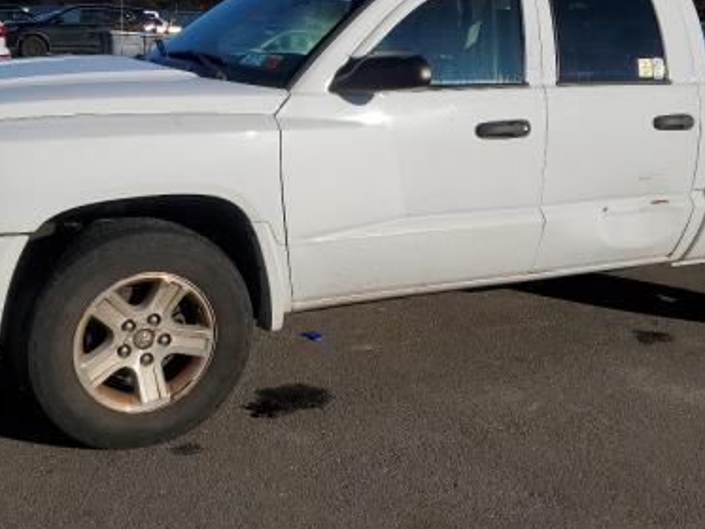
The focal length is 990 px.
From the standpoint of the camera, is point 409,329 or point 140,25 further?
point 140,25

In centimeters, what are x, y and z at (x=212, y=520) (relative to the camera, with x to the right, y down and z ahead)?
(-45, 82, 322)

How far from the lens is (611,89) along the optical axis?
451 centimetres

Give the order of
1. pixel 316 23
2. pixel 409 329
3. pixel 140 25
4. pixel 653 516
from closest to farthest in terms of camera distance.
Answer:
pixel 653 516
pixel 316 23
pixel 409 329
pixel 140 25

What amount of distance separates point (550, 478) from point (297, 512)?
946mm

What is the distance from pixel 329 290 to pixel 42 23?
22.1 metres

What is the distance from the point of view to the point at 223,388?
375 centimetres

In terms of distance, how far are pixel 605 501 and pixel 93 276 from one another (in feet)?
6.29

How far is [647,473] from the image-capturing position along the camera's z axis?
3679 mm

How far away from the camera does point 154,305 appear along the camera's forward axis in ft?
11.7

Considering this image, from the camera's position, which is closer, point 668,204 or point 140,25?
point 668,204

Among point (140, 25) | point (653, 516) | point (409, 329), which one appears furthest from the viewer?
point (140, 25)

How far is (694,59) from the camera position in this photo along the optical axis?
485cm

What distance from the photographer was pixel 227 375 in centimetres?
373

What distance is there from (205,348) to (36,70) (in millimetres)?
1370

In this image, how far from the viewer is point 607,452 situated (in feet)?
12.6

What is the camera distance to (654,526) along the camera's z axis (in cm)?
330

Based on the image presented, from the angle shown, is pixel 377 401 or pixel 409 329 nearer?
pixel 377 401

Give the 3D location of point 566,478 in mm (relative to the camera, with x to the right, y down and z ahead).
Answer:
(769, 772, 3602)

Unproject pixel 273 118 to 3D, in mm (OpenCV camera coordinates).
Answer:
(-297, -548, 3698)

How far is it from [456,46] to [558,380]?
5.17 ft

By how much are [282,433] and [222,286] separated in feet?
2.19

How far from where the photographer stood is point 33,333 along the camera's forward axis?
3.34 metres
